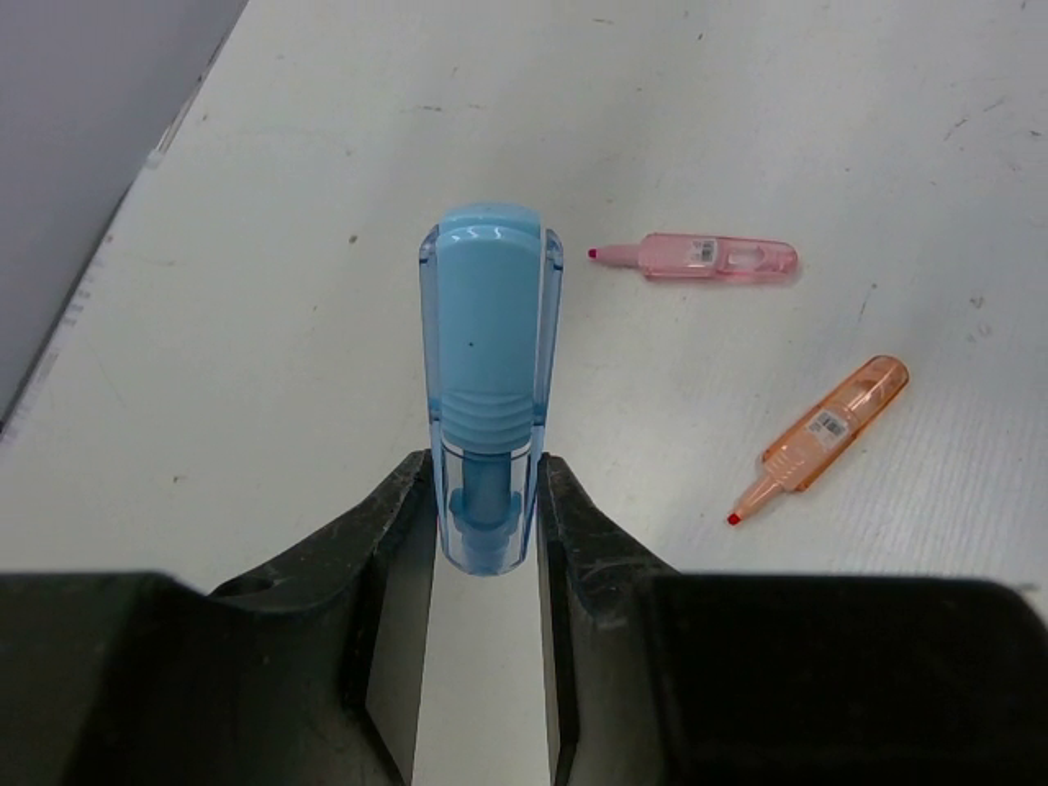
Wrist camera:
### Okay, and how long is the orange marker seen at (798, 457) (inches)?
Probably 4.6 inches.

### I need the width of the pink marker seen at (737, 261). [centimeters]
2.4 centimeters

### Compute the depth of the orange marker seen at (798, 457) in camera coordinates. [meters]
0.319 meters or so.

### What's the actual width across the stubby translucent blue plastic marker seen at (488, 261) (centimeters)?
About 2.5 centimeters, judging by the image.

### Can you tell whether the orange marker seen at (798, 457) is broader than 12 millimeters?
yes

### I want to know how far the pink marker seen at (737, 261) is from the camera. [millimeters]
358 millimeters, roughly.

